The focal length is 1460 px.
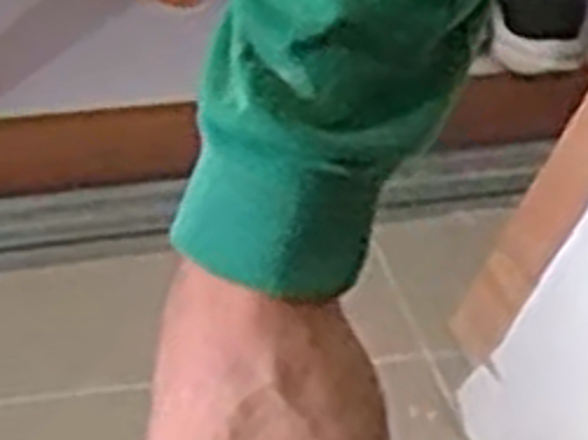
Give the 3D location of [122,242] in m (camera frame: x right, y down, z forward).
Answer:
(-0.180, 0.024, 1.541)

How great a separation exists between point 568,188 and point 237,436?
0.902 meters

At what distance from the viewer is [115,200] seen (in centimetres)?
159.2

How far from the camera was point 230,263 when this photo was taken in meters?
0.459

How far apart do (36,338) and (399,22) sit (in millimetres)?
1044

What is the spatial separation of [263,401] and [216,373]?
0.77 inches

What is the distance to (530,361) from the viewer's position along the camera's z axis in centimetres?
136.2

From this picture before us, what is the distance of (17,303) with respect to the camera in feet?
4.794

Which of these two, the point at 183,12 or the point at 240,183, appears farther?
the point at 183,12

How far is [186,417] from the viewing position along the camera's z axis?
18.52 inches

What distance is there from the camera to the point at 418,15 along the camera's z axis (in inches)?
17.61

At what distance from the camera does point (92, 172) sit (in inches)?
63.14

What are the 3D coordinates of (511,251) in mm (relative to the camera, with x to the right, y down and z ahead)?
(192, 27, 1356)

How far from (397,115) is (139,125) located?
1185 millimetres

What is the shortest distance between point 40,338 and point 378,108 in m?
1.030

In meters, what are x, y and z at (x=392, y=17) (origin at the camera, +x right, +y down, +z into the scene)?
(0.029, -0.061, 0.443)

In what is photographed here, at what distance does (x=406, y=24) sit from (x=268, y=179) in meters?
0.063

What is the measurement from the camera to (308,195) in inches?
17.43

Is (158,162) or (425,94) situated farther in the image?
(158,162)

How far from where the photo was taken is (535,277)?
1345 mm

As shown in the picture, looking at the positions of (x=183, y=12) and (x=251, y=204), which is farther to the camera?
(x=183, y=12)
